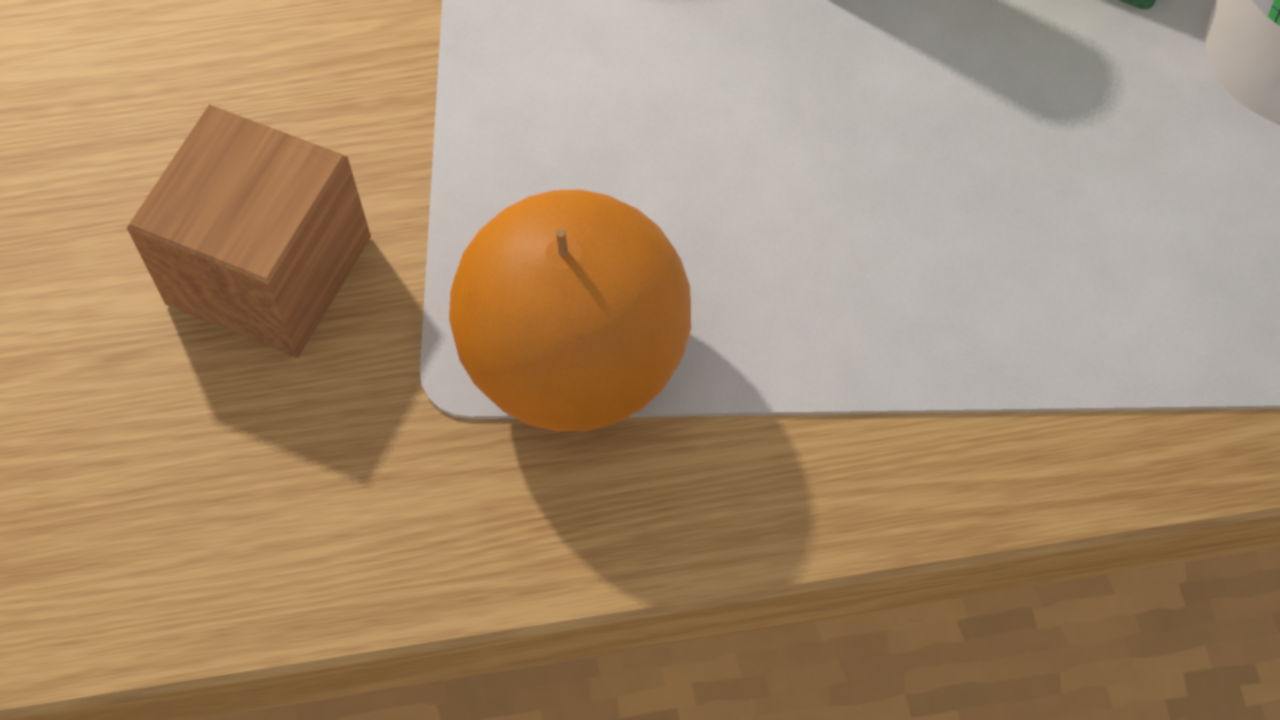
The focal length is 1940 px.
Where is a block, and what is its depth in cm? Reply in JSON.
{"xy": [252, 230], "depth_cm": 53.1}
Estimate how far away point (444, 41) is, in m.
0.613
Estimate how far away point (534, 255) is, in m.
0.505
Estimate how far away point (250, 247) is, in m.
0.529
